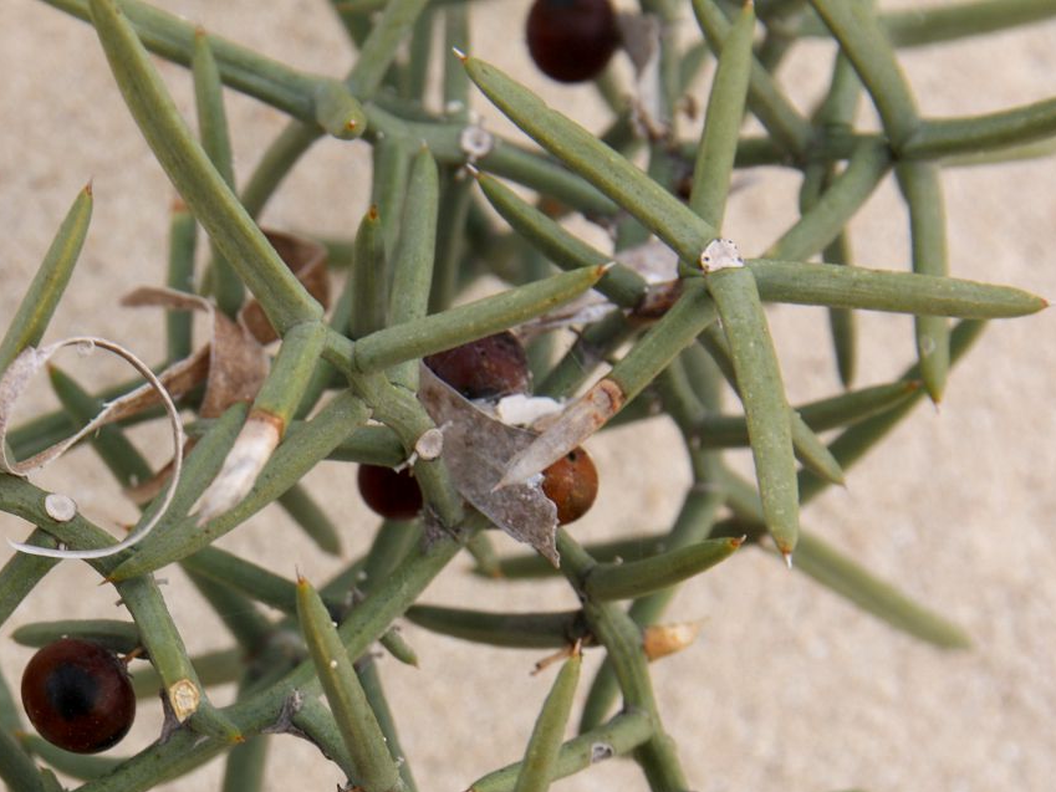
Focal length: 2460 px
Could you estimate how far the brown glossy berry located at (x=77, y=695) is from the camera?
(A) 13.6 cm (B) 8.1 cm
(A) 13.6 cm
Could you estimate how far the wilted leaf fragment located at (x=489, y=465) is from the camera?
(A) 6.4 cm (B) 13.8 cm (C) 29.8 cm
(B) 13.8 cm
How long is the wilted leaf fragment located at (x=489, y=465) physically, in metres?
0.013 m.
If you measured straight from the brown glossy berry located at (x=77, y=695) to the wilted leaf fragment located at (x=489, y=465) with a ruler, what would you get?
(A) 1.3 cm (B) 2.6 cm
(B) 2.6 cm
